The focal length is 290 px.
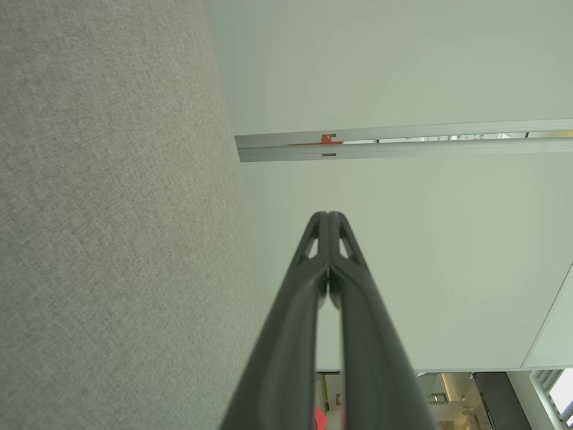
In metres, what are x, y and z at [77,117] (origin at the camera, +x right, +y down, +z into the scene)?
(-0.118, -0.055, 0.174)

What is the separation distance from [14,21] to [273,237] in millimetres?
782

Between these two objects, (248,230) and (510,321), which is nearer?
(248,230)

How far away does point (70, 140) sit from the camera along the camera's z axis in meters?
0.17

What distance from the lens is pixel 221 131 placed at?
36.8cm

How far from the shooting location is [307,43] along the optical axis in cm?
61.4

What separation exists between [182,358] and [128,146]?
182 mm

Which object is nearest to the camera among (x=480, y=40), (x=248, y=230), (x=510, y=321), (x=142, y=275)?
(x=142, y=275)

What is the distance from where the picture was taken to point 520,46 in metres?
0.55

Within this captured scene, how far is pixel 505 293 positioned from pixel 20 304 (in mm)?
1159

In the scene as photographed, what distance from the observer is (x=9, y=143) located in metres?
0.14

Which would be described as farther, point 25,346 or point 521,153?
point 521,153

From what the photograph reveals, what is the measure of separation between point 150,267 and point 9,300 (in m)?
0.09

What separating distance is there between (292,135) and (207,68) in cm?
40.4

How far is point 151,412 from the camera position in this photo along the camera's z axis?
0.753 ft

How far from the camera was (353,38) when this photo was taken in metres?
0.60

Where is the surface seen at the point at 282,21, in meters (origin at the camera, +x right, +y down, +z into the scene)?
(-0.007, -0.408, 0.601)

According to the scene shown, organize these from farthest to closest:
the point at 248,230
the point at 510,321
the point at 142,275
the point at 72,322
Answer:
1. the point at 510,321
2. the point at 248,230
3. the point at 142,275
4. the point at 72,322

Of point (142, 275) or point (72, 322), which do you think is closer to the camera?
point (72, 322)

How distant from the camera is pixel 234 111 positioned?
0.72 m

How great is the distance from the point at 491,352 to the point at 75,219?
53.94 inches

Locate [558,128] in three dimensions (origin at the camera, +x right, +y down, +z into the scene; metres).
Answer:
(0.666, -0.211, 0.620)

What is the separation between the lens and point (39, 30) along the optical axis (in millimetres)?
152
